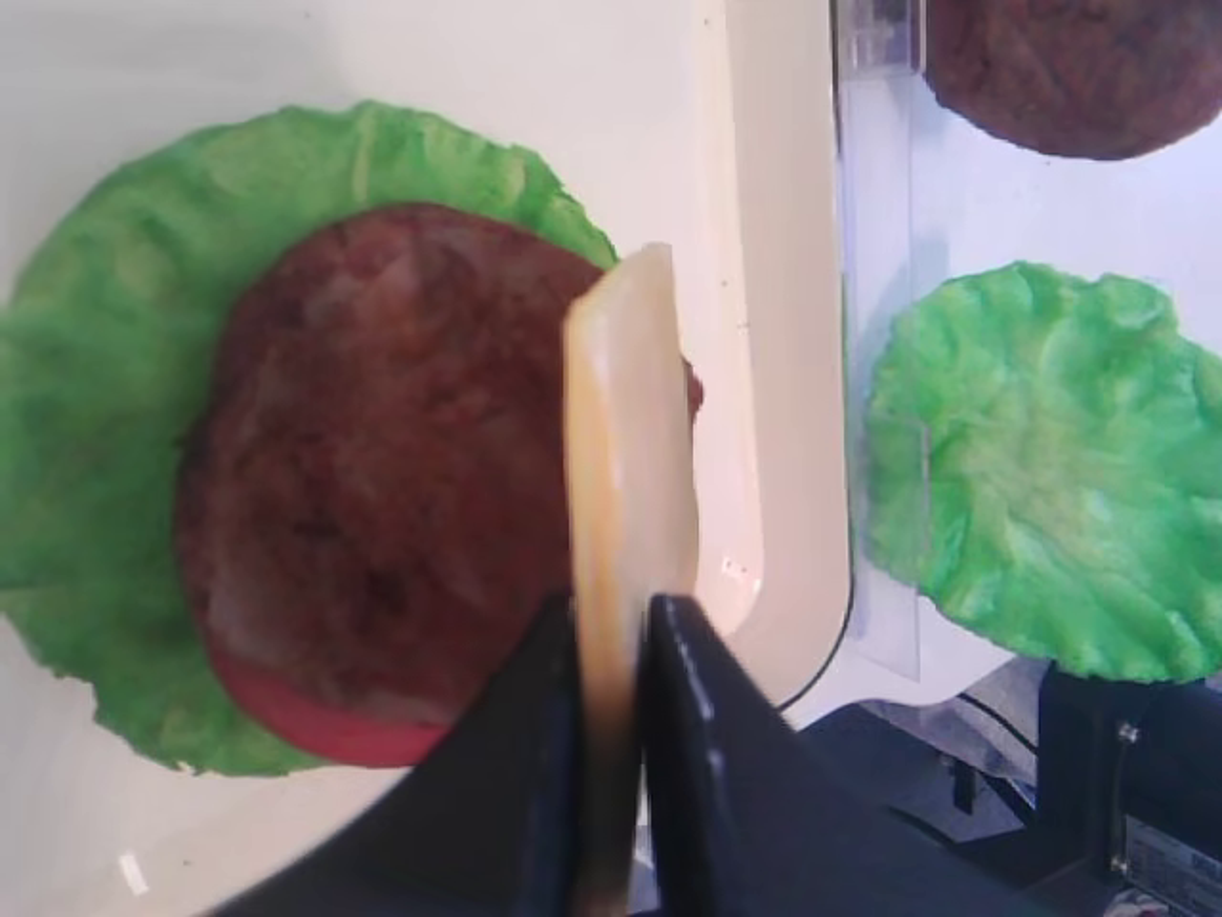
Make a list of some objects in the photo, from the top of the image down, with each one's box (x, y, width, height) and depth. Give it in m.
- cream plastic tray: [0, 0, 850, 917]; 0.222 m
- brown meat patty: [926, 0, 296, 160]; 0.216 m
- green lettuce leaf: [0, 103, 615, 673]; 0.141 m
- brown meat patty: [176, 204, 424, 520]; 0.150 m
- green lettuce leaf: [867, 264, 355, 416]; 0.257 m

